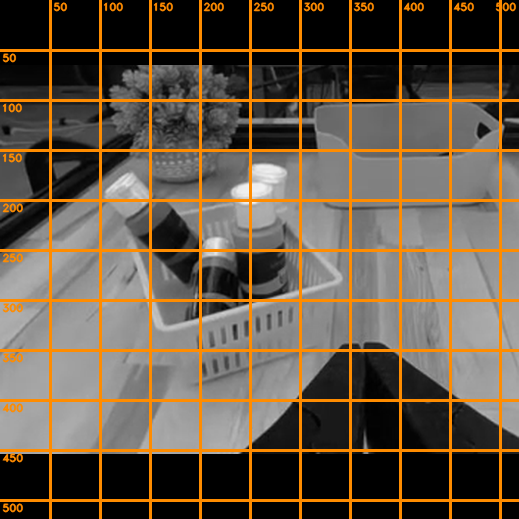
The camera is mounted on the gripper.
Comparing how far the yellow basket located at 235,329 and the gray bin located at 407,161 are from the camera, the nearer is the yellow basket.
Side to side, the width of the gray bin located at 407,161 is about 184 mm.
